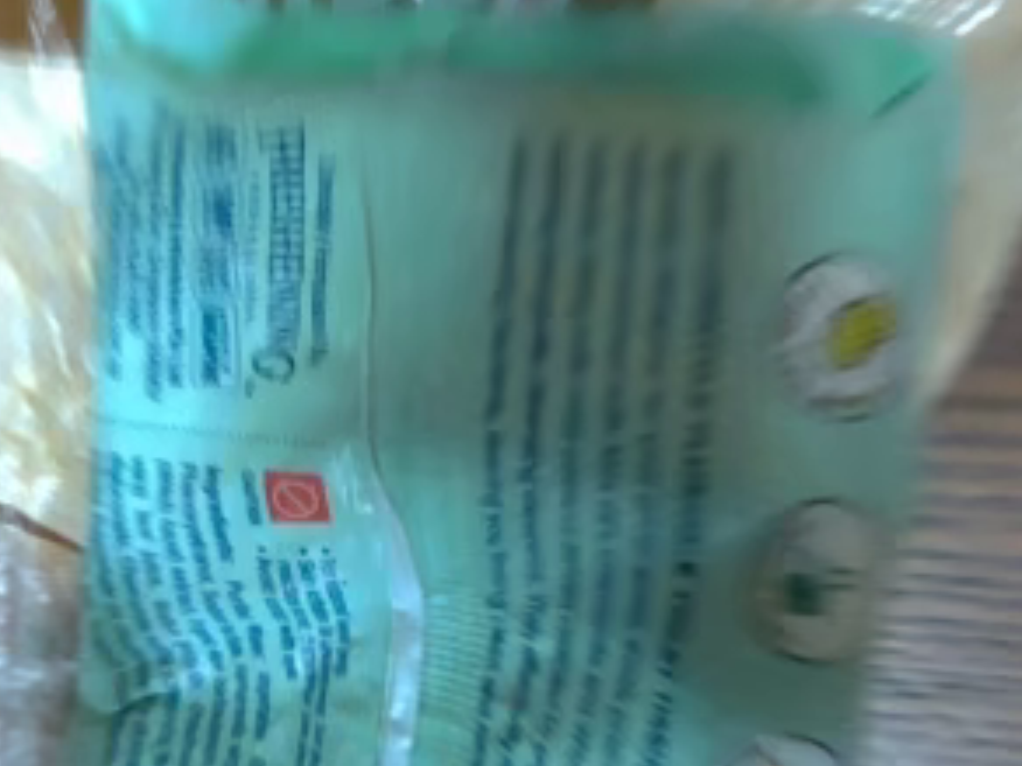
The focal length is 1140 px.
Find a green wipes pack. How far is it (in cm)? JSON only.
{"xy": [526, 253], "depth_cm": 8.9}
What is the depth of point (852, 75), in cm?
9.3
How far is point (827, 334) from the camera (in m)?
0.089
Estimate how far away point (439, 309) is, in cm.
9.0
